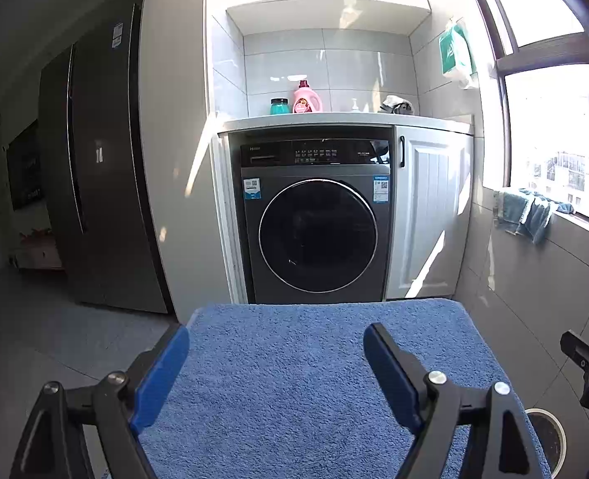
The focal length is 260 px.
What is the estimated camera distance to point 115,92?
833mm

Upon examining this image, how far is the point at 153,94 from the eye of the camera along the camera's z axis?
799 millimetres

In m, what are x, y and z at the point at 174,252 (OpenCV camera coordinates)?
(-0.528, 0.052, 1.038)

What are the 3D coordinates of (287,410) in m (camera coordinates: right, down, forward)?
(-0.006, 0.232, 0.290)

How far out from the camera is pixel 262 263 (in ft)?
3.566

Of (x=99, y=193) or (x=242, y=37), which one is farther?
(x=242, y=37)

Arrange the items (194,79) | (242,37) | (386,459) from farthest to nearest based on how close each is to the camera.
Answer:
(242,37) → (194,79) → (386,459)

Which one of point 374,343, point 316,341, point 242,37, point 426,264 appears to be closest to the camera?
point 374,343

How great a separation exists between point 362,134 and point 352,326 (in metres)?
0.765

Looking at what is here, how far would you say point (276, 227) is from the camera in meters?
1.025

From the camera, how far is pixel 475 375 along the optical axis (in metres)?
0.294

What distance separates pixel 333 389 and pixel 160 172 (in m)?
0.983

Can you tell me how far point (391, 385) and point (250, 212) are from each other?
38.72 inches

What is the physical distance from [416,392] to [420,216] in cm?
108.9

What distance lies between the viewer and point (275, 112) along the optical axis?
1.378 m

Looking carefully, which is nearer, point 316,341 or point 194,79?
point 316,341

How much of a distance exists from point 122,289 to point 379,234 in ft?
4.544

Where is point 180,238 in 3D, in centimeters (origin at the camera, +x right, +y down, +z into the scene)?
(-48.5, -0.8, 101.1)

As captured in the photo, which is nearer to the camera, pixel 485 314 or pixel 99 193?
pixel 485 314

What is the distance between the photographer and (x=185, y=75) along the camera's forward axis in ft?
2.537

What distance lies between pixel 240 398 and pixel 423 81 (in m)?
1.783

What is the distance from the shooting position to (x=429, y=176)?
953mm

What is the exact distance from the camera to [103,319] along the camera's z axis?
1.197 metres
